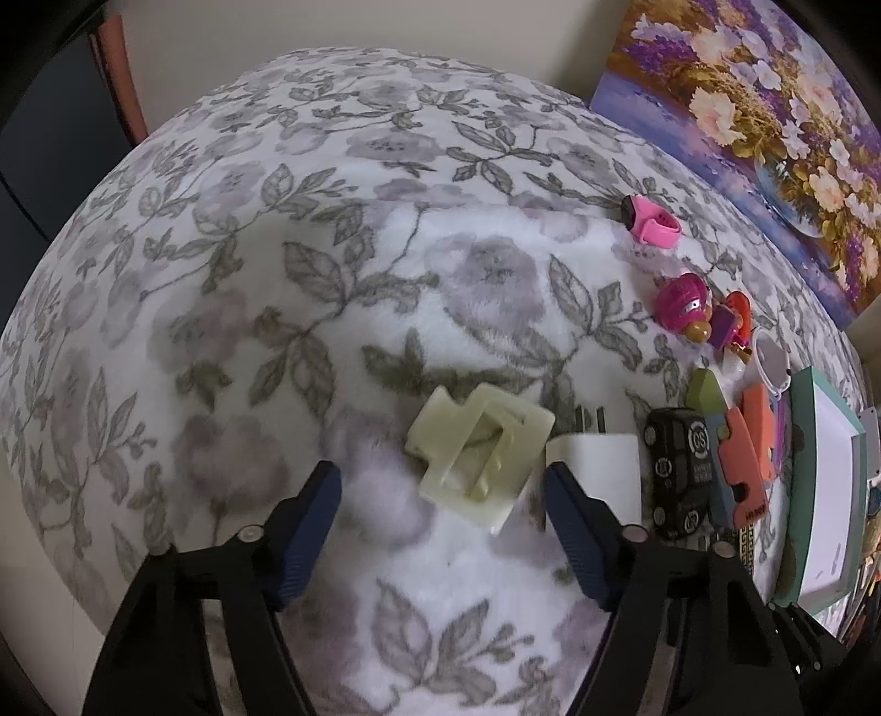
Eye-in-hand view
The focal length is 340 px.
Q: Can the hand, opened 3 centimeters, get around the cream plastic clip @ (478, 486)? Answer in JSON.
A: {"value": false}
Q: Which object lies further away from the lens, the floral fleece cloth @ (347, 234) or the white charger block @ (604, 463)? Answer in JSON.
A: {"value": "floral fleece cloth"}
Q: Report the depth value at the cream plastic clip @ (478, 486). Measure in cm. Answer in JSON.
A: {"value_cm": 11.8}
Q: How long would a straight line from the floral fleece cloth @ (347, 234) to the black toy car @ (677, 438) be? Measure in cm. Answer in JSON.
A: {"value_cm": 20.8}
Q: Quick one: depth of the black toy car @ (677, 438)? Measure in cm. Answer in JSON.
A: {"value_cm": 13.5}
